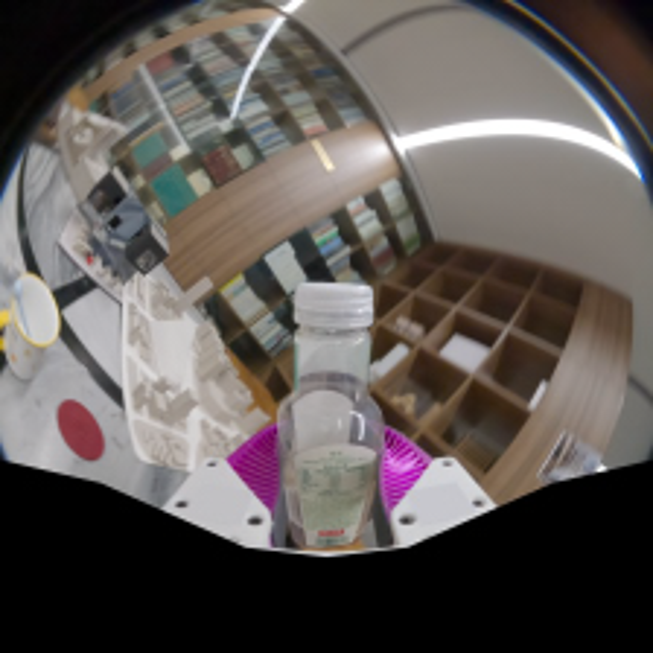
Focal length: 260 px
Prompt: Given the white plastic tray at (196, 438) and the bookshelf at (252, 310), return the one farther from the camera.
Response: The bookshelf.

